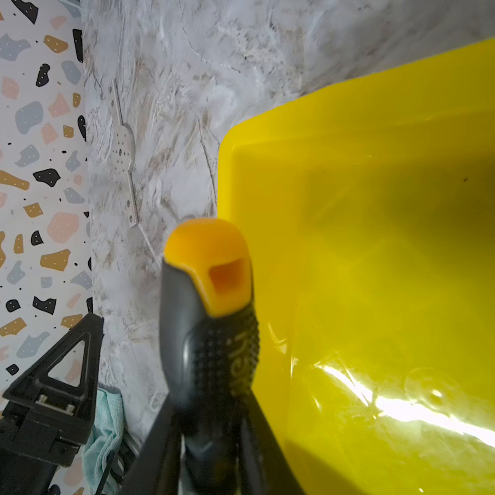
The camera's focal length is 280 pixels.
- Operator question: is the yellow bin at (415, 194) to the gripper's left in this view?
- No
- How much do I need to move up or down, in my own frame, to center the gripper on the yellow bin at (415, 194)?
- Up 4.6 cm
- How deep is the yellow bin at (415, 194) relative to the fingertips, in the gripper's pointing direction?
- 7.1 cm
